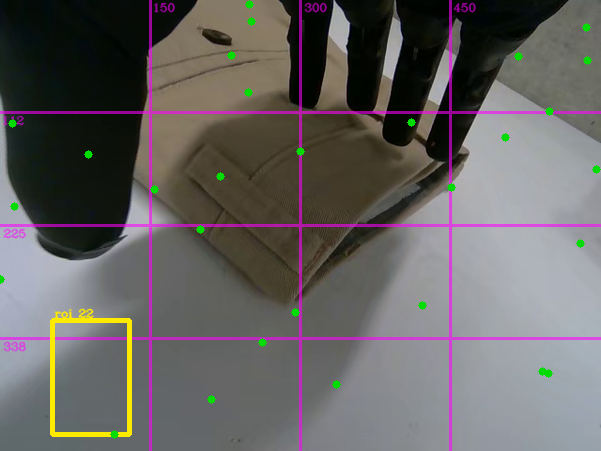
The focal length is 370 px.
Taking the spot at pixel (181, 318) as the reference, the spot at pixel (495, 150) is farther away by 22 cm.
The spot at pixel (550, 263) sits 24 cm from the camera.
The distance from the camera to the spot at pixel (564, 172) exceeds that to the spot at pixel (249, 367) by 26 cm.
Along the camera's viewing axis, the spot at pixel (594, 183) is 39 cm out.
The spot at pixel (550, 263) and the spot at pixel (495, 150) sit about 14 cm from each other.
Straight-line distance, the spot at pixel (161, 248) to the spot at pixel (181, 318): 3 cm.
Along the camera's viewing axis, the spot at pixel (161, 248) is 14 cm out.
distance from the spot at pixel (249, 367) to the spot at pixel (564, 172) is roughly 40 cm
